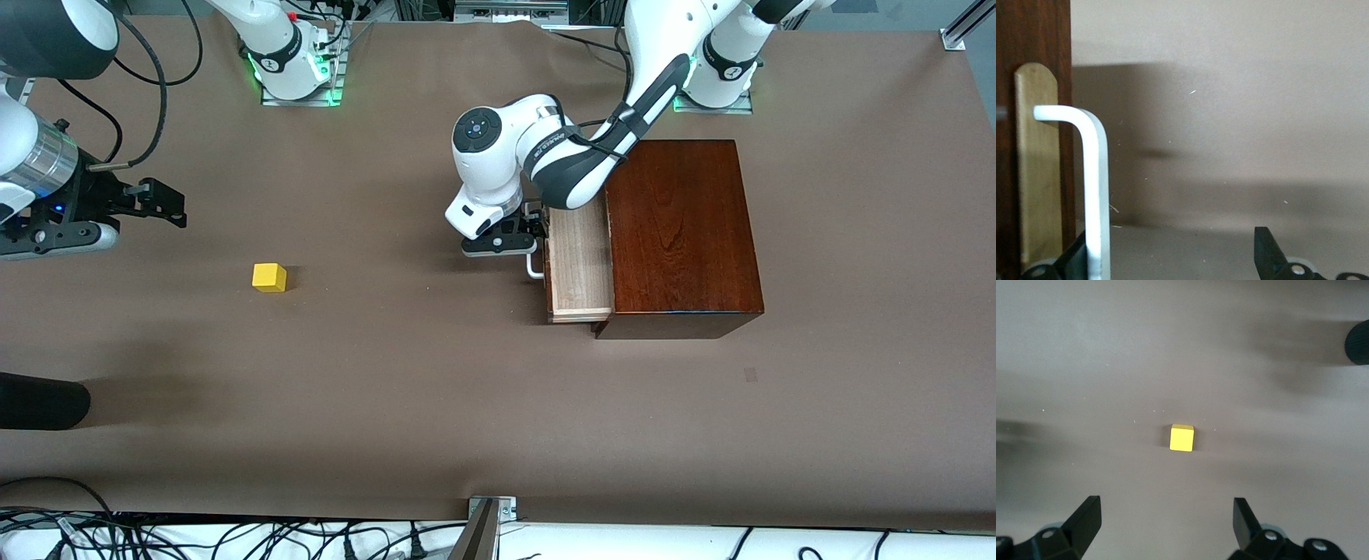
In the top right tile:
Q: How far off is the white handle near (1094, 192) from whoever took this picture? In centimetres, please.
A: 12.1 cm
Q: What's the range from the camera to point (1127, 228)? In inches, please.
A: 11.1 in
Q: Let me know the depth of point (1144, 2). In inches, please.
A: 10.5 in
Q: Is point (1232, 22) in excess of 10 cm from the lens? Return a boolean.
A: true
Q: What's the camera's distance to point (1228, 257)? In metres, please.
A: 0.264 m
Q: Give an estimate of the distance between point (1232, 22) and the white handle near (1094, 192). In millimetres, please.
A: 212 mm
